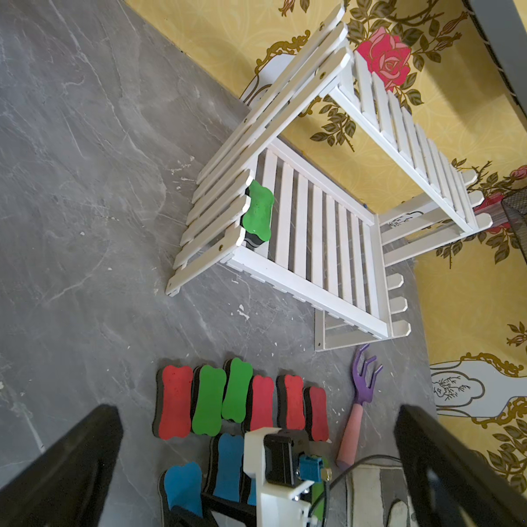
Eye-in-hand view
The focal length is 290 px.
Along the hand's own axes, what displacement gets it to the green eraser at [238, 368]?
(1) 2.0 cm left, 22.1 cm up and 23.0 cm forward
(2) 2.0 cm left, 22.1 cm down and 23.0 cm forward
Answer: (2) 2.0 cm left, 22.1 cm down and 23.0 cm forward
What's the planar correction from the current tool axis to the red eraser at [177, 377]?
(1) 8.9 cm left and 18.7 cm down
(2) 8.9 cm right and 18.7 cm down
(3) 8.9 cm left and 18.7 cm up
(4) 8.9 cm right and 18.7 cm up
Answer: (1) 8.9 cm left and 18.7 cm down
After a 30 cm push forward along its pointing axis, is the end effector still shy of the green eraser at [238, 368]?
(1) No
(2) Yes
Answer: (1) No
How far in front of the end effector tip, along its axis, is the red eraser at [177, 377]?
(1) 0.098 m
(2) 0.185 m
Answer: (2) 0.185 m
